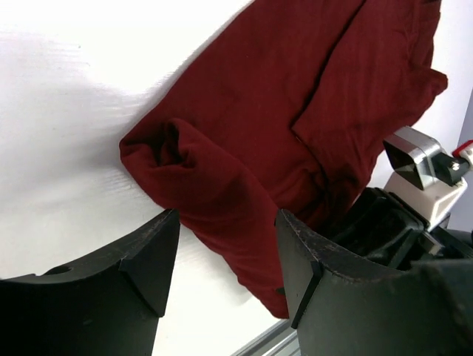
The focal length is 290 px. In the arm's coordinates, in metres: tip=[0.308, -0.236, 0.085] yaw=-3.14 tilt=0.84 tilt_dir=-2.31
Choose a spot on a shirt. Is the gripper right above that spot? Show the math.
Shirt: at (295, 111)
Where the gripper would land: (193, 194)
Offset right in the image: about 0.112 m
Offset up in the image: about 0.043 m
Image right, in the arm's axes = (cos(yaw), sin(yaw)) = (cos(-3.14), sin(-3.14)) = (-1.000, -0.002)
Image up, in the arm's axes = (-sin(yaw), cos(yaw)) = (0.002, -1.000)
Move = offset right * image right + offset up * image up = 0.112 * (-1.000, -0.002) + 0.043 * (0.002, -1.000) = (-0.112, -0.043) m
Goal = tip + move = (0.308, -0.236) + (-0.112, -0.043) = (0.196, -0.279) m
Distance to move = sqrt((-0.112)^2 + (-0.043)^2) = 0.120 m
Lined up (within 0.02 m)? 0.120 >= 0.02, so no
